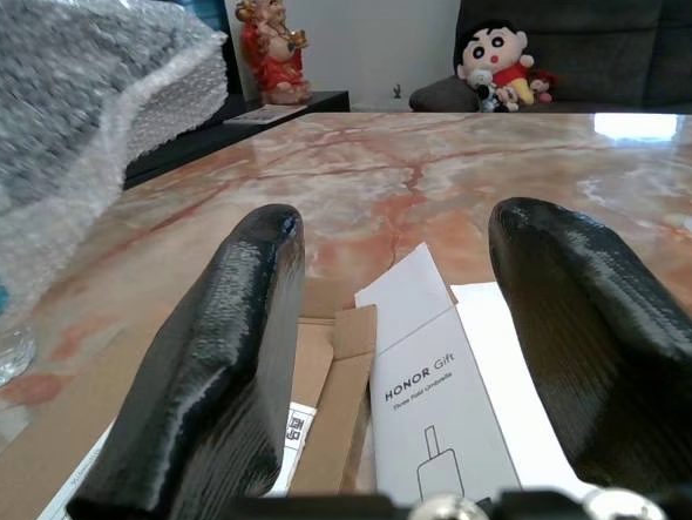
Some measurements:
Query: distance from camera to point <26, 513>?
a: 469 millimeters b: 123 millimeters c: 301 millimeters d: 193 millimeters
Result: d
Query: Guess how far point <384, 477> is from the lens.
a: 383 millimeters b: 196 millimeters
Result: b
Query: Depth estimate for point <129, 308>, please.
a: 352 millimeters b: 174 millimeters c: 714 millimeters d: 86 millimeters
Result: a
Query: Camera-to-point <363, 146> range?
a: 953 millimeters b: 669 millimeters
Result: b
